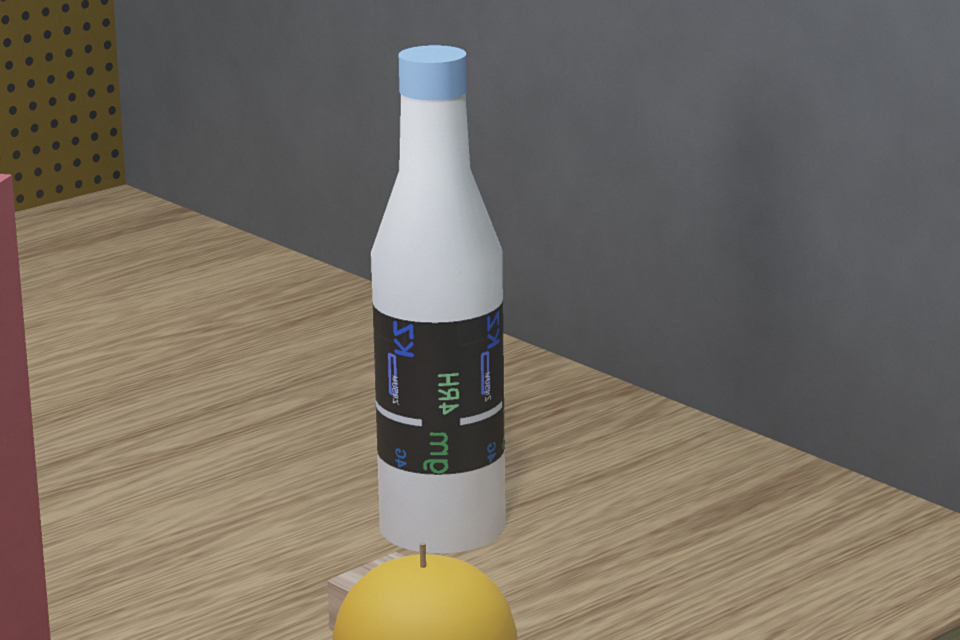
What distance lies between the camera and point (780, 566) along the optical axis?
1.152 metres

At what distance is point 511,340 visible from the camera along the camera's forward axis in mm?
1424

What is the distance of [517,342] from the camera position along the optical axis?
142.1cm

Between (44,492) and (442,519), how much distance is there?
0.695ft

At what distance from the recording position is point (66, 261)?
5.124 ft

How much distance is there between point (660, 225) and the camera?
131.2 centimetres

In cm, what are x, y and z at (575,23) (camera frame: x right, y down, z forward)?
(5.0, -15.6, 132.4)

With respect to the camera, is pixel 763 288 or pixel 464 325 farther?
pixel 763 288

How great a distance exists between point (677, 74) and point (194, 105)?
447mm

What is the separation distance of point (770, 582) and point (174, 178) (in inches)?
25.79

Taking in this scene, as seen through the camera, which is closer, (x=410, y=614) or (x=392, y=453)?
(x=410, y=614)

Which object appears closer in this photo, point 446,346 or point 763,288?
point 446,346

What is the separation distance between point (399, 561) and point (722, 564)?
0.204 m

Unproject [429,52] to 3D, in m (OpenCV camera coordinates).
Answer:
(-0.022, -0.119, 1.119)

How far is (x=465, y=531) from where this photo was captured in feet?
3.833

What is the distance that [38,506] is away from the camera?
104.4 cm

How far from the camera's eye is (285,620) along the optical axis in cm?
110.9
